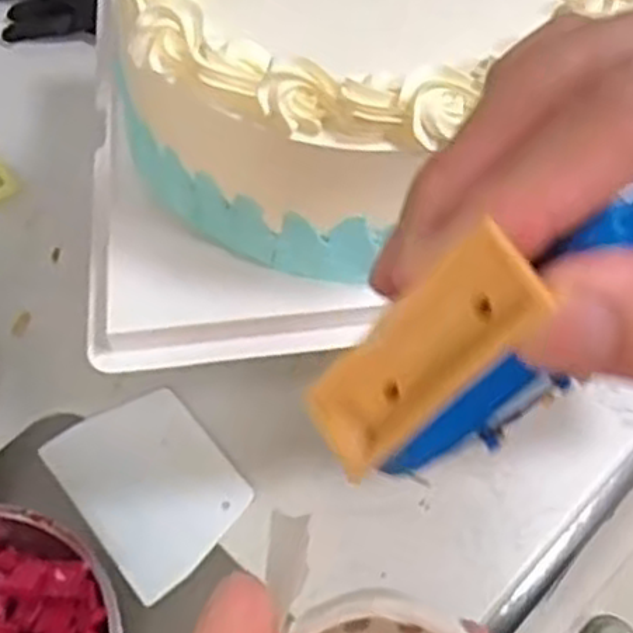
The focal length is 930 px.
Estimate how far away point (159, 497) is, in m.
0.617
